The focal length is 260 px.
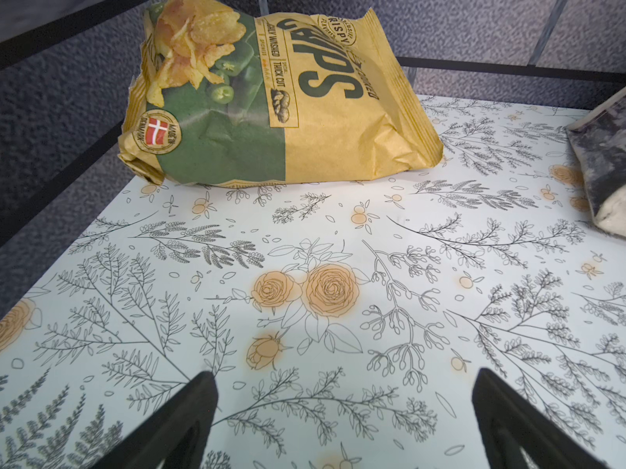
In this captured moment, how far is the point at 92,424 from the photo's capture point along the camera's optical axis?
6.02 inches

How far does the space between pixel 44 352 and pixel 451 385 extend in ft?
0.80

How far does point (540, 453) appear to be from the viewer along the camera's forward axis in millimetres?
58

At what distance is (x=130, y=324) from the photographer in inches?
7.26

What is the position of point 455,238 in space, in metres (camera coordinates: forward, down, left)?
(0.200, 0.003, -0.115)

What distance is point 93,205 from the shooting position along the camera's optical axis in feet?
0.98

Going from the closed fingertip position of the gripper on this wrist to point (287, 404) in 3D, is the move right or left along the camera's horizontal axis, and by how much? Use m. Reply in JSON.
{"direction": "left", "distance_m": 0.024}

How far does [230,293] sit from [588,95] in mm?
499

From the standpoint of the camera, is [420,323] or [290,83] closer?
[420,323]

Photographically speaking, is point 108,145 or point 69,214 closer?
point 69,214

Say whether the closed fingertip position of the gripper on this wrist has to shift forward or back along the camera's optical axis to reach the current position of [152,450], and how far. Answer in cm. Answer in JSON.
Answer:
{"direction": "back", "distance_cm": 2.0}

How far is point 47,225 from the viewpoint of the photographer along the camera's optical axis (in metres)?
0.26

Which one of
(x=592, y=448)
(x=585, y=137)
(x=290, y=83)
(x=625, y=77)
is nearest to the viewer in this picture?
(x=592, y=448)

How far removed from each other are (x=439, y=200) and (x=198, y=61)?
0.21 meters

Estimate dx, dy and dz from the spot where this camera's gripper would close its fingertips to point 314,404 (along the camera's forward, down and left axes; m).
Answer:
(0.051, 0.037, 0.009)

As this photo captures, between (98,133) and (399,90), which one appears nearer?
(399,90)

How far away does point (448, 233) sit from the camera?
0.670ft

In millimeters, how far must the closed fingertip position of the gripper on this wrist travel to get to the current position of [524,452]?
56

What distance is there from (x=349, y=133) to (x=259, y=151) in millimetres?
73

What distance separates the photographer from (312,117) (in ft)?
0.67

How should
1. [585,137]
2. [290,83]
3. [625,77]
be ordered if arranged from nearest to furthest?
[290,83] < [585,137] < [625,77]

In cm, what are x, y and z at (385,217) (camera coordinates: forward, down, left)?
(21.9, -1.4, -6.3)

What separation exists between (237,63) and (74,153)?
18.9 cm

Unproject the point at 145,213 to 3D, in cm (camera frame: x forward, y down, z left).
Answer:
(24.3, -1.7, 14.1)

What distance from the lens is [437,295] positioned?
0.17m

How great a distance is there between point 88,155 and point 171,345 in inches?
8.76

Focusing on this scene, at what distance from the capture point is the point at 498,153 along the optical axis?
258 mm
